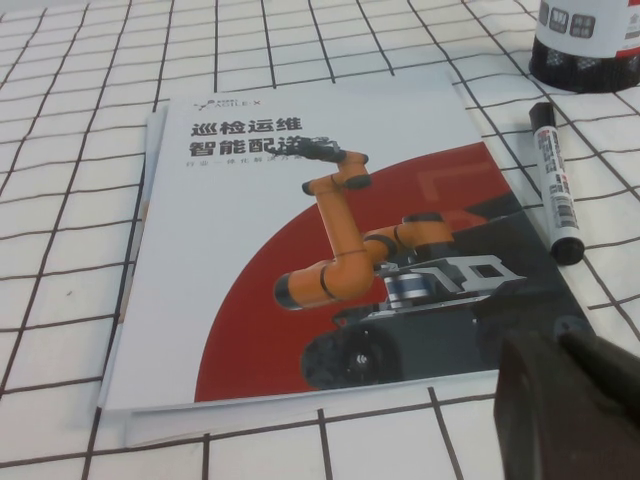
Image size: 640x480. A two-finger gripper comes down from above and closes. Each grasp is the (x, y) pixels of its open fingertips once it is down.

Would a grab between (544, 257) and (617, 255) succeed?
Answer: No

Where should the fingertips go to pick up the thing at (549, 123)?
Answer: [[518, 174], [583, 176]]

